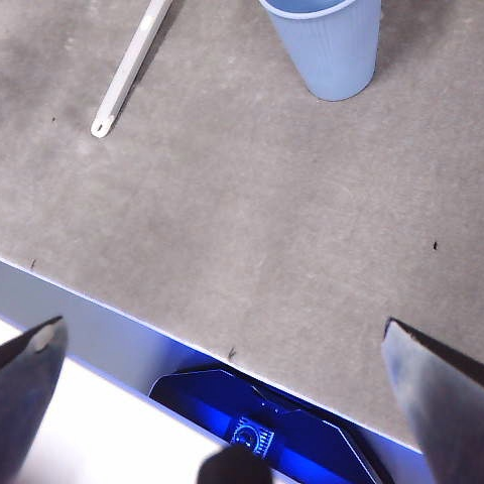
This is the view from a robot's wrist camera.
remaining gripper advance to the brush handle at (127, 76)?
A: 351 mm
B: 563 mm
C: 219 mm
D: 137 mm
A
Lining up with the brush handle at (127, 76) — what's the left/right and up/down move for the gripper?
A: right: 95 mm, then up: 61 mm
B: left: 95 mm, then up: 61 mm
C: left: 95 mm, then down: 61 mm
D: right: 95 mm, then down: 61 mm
B
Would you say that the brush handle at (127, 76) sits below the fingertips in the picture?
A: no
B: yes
A
